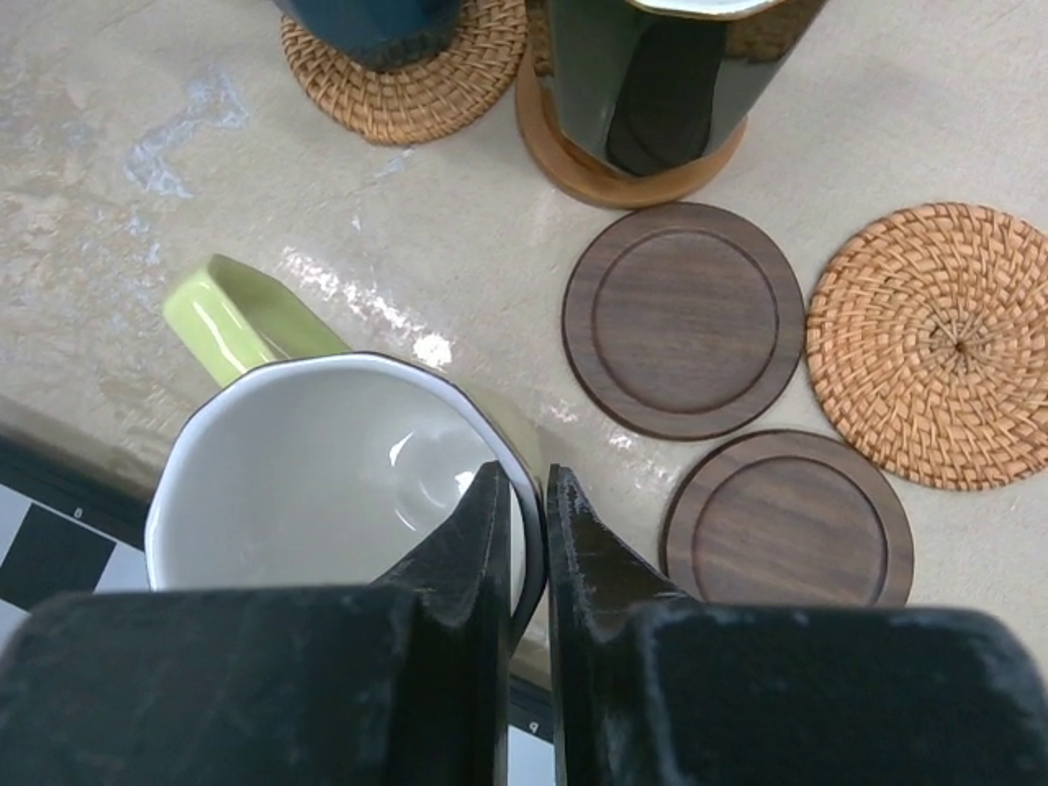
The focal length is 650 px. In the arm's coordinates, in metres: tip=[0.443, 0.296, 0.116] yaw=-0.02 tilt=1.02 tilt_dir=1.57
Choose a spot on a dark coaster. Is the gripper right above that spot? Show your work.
Dark coaster: at (682, 302)
Where the gripper would land: (531, 480)
Error right in the image ≈ 0.052 m
Error up in the image ≈ 0.068 m
Image right, in the arm's axes = (cos(yaw), sin(yaw)) = (cos(-0.02), sin(-0.02)) = (1.000, -0.020)
Image up, in the arm's axes = (-sin(yaw), cos(yaw)) = (0.020, 1.000)
Move = error right × image right + error up × image up = 0.052 × (1.000, -0.020) + 0.068 × (0.020, 1.000) = (0.053, 0.067) m
Target = tip + move = (0.443, 0.296) + (0.053, 0.067) = (0.496, 0.363) m
Length of the move = √(0.053² + 0.067²) = 0.085 m
Lined up (within 0.02 m)? 0.085 ≥ 0.02, so no
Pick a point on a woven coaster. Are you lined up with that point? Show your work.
Woven coaster: at (929, 310)
Where the gripper would land: (531, 480)
Error right in the image ≈ 0.143 m
Error up in the image ≈ 0.064 m
Image right, in the arm's axes = (cos(yaw), sin(yaw)) = (cos(-0.02), sin(-0.02)) = (1.000, -0.020)
Image up, in the arm's axes = (-sin(yaw), cos(yaw)) = (0.020, 1.000)
Move = error right × image right + error up × image up = 0.143 × (1.000, -0.020) + 0.064 × (0.020, 1.000) = (0.144, 0.061) m
Target = tip + move = (0.443, 0.296) + (0.144, 0.061) = (0.587, 0.357) m
Length of the move = √(0.144² + 0.061²) = 0.156 m
Lined up (within 0.02 m)? 0.156 ≥ 0.02, so no
